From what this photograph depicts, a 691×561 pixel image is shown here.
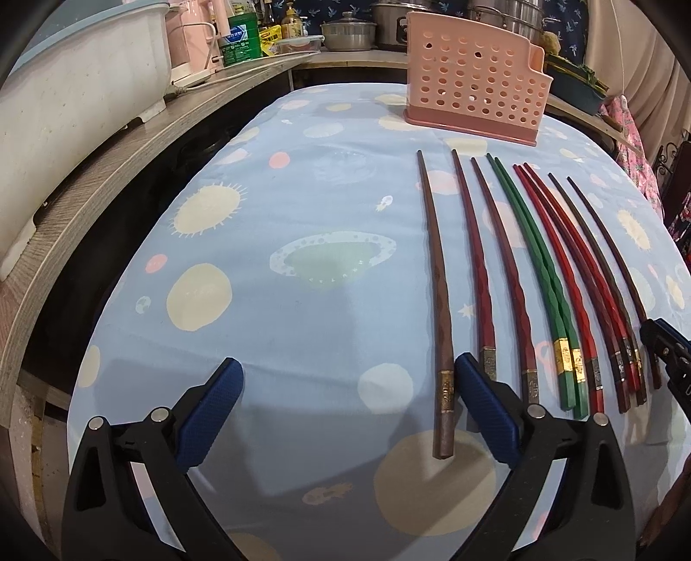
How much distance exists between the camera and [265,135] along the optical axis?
10.68 inches

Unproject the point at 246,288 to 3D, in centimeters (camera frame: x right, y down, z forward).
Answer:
(-5.8, 0.5, 14.7)

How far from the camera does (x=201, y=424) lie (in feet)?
0.233

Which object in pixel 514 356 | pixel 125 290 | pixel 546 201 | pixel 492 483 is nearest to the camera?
pixel 492 483

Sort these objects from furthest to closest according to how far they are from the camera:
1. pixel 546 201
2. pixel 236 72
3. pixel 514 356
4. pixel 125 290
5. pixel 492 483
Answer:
pixel 236 72 → pixel 546 201 → pixel 125 290 → pixel 514 356 → pixel 492 483

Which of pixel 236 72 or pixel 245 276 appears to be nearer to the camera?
pixel 245 276

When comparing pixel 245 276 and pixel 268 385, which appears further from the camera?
pixel 245 276

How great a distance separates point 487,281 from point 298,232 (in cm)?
12.1

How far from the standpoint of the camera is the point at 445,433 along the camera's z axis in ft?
0.316

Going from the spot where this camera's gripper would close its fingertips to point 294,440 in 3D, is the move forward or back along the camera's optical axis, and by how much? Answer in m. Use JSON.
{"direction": "back", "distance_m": 0.032}

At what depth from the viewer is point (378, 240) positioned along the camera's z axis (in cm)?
16.3

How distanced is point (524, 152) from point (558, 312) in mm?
225

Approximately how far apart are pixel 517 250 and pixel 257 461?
0.194 m

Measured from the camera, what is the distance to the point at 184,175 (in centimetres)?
42.9

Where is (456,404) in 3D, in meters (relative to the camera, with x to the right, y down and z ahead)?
(0.049, 0.056, 0.103)

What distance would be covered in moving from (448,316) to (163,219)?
0.241m

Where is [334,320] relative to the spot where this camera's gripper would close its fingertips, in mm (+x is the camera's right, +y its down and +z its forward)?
(-6, -14, 2)

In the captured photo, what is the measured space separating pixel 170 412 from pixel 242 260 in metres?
0.110

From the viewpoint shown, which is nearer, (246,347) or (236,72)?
(246,347)

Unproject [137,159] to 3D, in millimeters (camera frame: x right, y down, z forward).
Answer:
(-184, -106, 160)

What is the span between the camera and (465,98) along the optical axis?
0.233m

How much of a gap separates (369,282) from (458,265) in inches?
2.18

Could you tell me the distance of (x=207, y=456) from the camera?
0.091 metres

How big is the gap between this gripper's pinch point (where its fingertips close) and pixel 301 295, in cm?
3.8

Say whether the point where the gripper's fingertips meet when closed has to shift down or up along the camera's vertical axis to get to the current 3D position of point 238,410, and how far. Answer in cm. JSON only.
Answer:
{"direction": "down", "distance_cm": 2.6}

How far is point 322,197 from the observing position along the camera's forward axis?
19.1 centimetres

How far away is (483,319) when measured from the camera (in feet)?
0.406
